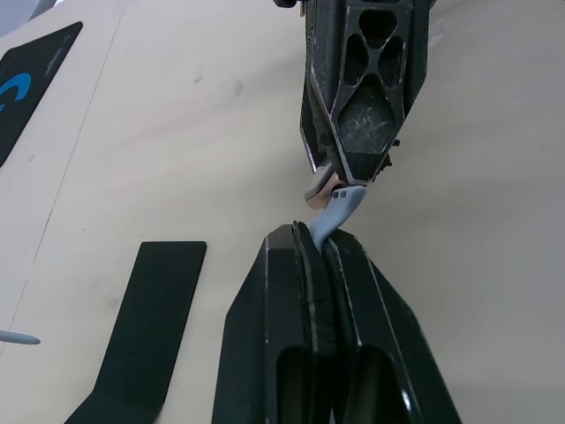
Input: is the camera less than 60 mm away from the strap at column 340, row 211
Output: no
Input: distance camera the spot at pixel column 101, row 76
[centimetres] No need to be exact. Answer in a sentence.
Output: The distance between the lens and the spot at pixel column 101, row 76 is 38 cm.
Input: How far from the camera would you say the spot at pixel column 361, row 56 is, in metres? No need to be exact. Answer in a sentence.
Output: The camera sees the spot at pixel column 361, row 56 at a depth of 0.08 m.
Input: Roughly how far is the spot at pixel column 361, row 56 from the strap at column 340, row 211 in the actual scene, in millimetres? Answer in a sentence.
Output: From the spot at pixel column 361, row 56 to the strap at column 340, row 211 it is 38 mm.
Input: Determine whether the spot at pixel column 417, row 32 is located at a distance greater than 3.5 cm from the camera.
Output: yes
